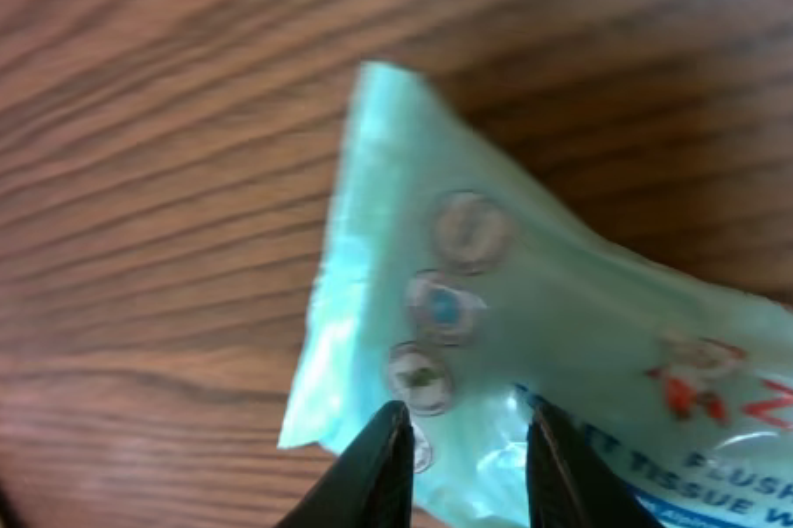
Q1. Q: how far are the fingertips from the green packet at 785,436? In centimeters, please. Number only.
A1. 5.1

